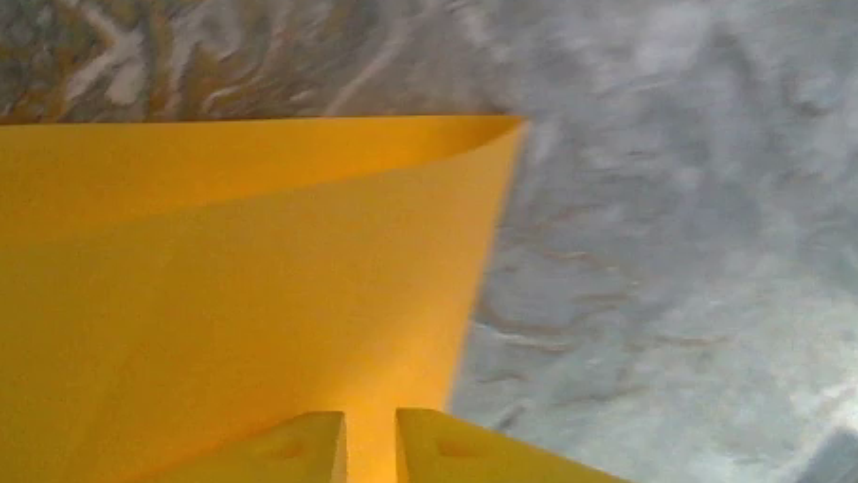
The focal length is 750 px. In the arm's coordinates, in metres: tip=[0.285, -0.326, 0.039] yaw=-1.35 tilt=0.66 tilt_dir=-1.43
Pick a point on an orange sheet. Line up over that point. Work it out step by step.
Orange sheet: at (122, 321)
Spot straight below the gripper: (287, 368)
Error right in the image ≈ -0.021 m
Error up in the image ≈ 0.019 m
Image right, in the arm's axes = (cos(yaw), sin(yaw)) = (cos(-1.35), sin(-1.35)) = (0.219, -0.976)
Image up, in the arm's axes = (-sin(yaw), cos(yaw)) = (0.976, 0.219)
Move = error right × image right + error up × image up = -0.021 × (0.219, -0.976) + 0.019 × (0.976, 0.219) = (0.014, 0.025) m
Goal = tip + move = (0.285, -0.326) + (0.014, 0.025) = (0.299, -0.301) m
Length of the move = √(0.014² + 0.025²) = 0.029 m
Lined up before the move (within 0.02 m)? 0.029 ≥ 0.02, so no
